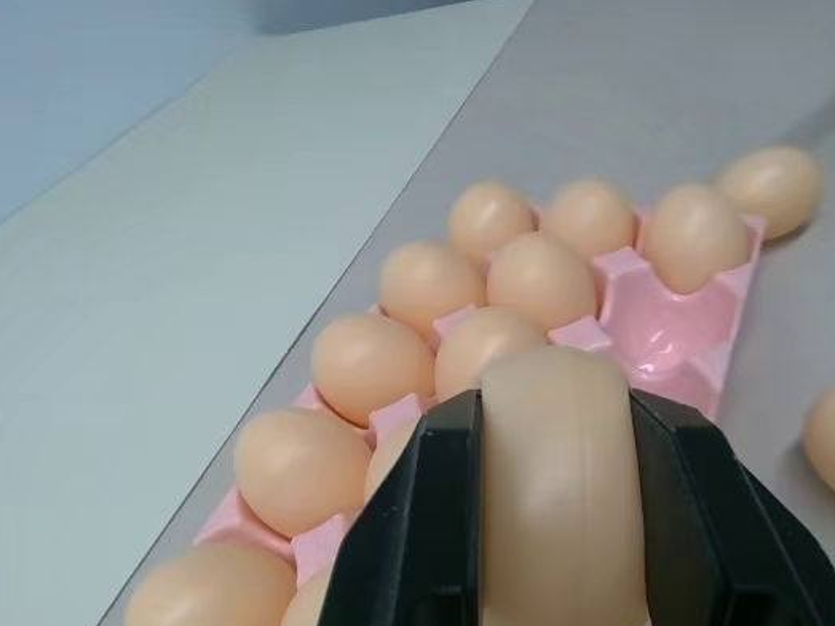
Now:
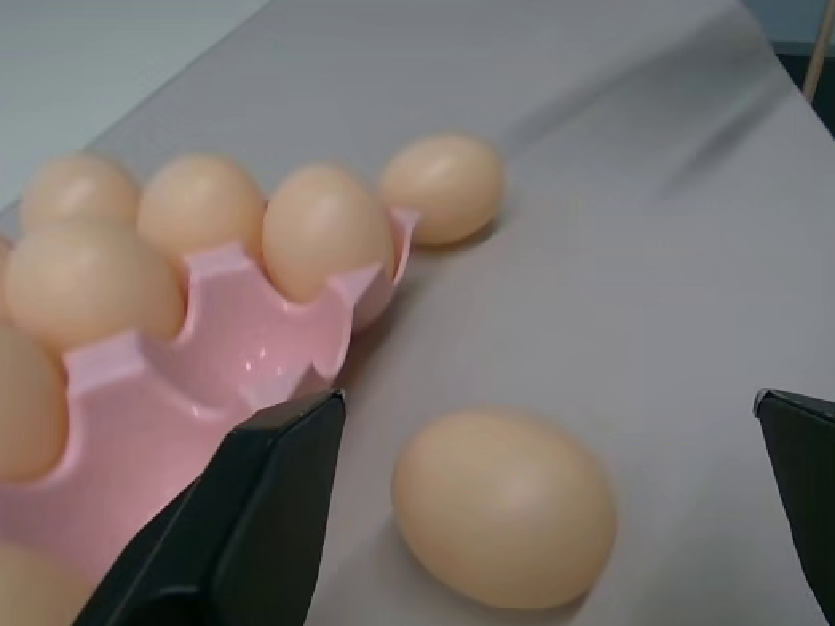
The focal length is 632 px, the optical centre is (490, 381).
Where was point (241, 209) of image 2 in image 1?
[624, 221]
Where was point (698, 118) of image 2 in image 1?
out of view
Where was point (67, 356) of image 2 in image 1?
[551, 332]
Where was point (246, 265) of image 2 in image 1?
[645, 265]
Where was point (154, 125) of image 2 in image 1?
[466, 145]
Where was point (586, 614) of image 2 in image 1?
out of view
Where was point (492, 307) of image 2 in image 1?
[825, 293]
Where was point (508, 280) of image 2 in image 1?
[834, 269]
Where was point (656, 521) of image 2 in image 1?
out of view
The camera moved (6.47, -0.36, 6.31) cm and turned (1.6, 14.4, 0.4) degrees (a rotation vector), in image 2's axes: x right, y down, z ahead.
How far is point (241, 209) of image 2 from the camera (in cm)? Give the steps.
Match in image 1: (624, 221)
Lens distortion: small
Without the rotation = (624, 221) rotated by (-1.6, -14.4, -0.4) degrees = (462, 242)
Parallax in x = 462 - 241 = 221 px
Pixels from centre = 462 - 490 = -28 px
Depth = (focal length × move right - pixels from centre × move ahead) / parallax = (632 × 6.47 - (-28) × 6.31) / 221 = (4089.04 - (-176.68)) / 221 = 4265.72 / 221 = 19.3 cm
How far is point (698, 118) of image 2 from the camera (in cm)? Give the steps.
Match in image 1: out of view, so can't triangulate
Depth by eye ≈ 30.2 cm
